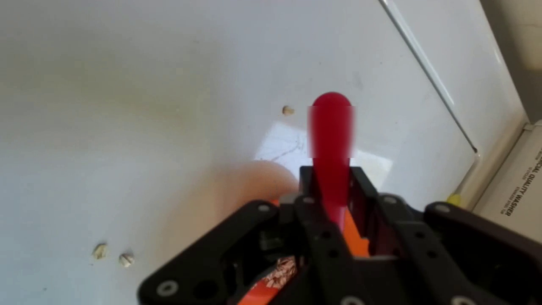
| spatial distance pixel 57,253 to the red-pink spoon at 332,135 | 16.4 cm |
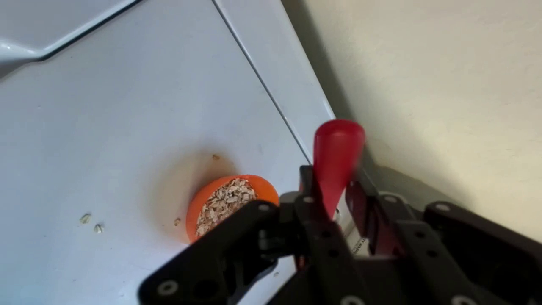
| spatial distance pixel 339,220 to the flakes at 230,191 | 25.9 cm |
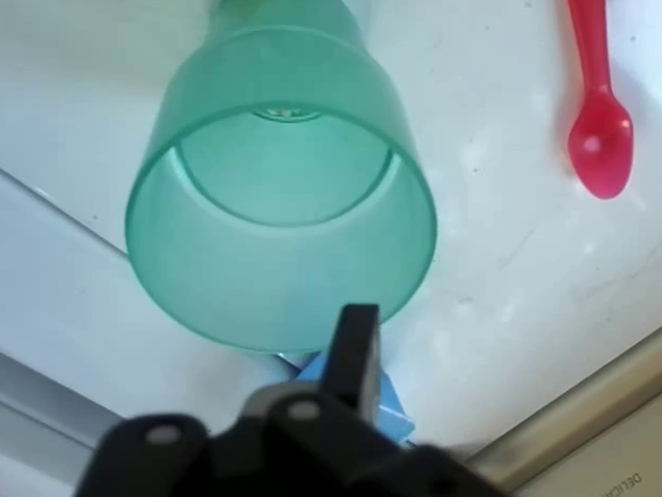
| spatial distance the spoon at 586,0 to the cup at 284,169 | 14.8 cm |
